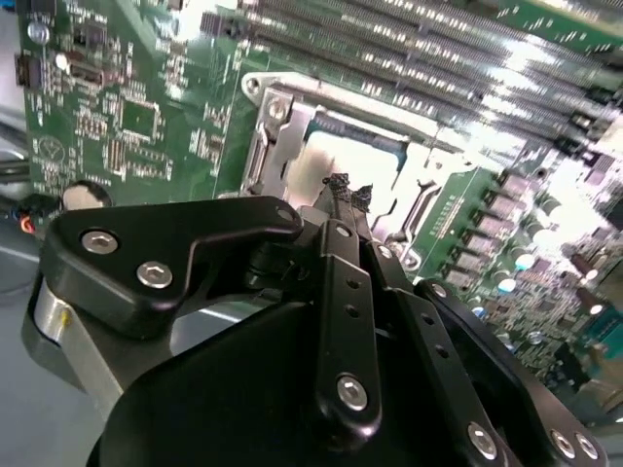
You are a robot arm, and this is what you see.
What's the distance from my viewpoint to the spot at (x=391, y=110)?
154mm.
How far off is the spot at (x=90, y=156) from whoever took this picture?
178mm.
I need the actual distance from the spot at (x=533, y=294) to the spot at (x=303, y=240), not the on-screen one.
143mm.
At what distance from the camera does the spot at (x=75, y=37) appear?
146mm.
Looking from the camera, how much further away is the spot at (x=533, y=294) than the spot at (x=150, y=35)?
44mm.
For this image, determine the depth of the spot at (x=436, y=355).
81mm.
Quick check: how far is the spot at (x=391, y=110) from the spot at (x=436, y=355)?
104mm.
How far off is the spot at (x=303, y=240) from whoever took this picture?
114mm.
